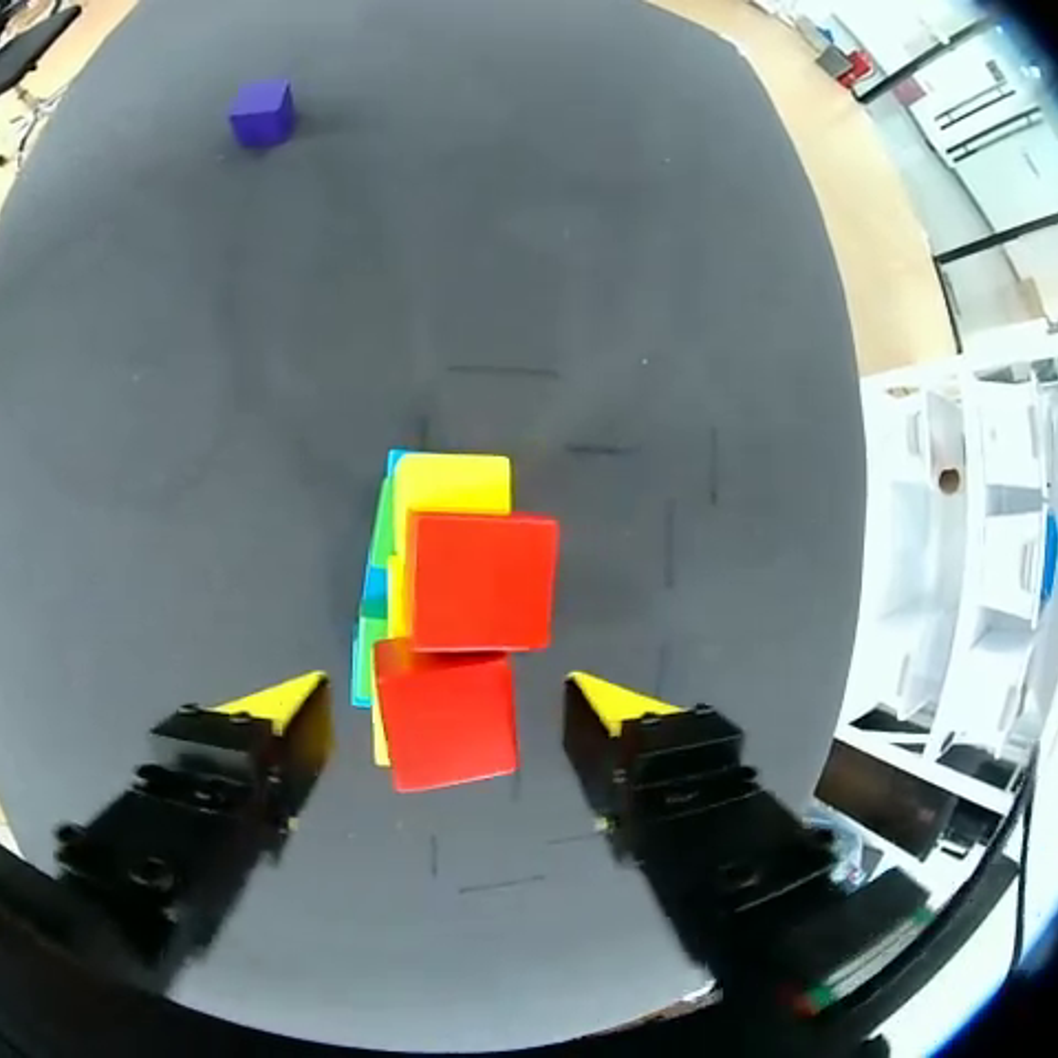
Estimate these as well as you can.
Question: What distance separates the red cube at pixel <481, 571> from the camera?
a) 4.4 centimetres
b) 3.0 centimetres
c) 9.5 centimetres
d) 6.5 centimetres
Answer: c

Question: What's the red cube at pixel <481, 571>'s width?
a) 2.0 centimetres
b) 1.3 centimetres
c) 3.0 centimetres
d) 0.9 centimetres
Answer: c

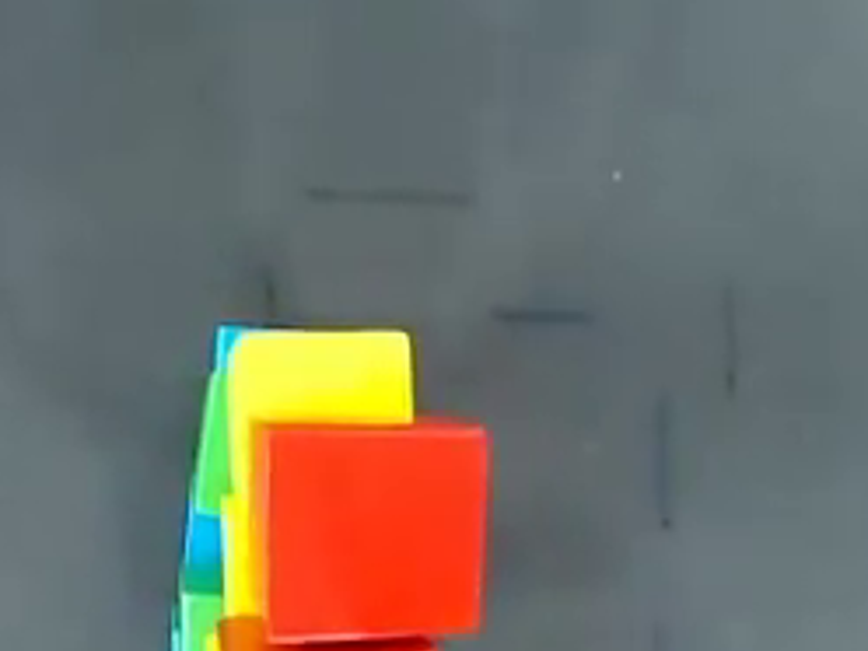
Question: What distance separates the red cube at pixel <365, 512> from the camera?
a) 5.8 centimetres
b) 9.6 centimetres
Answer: b

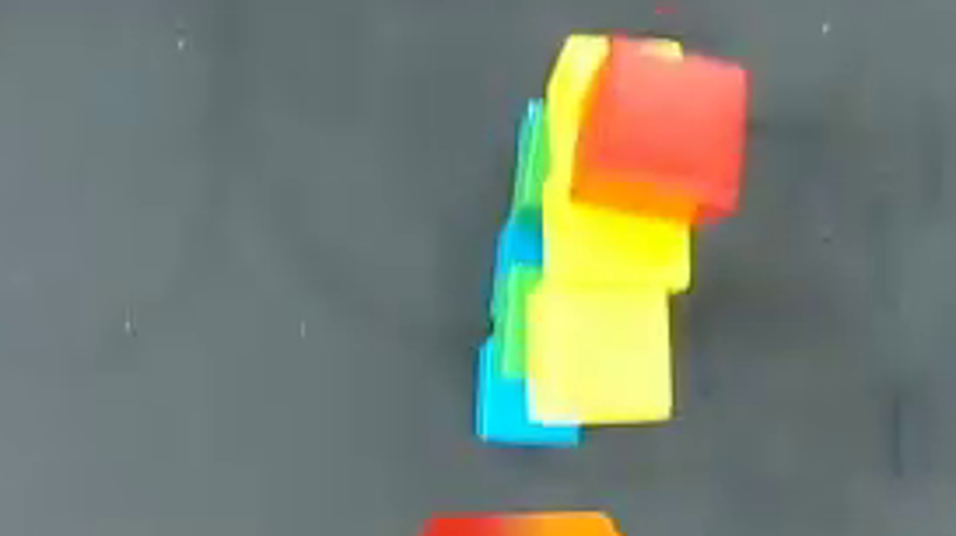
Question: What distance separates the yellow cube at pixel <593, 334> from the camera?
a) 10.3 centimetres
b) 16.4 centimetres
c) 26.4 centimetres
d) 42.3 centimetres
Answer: b

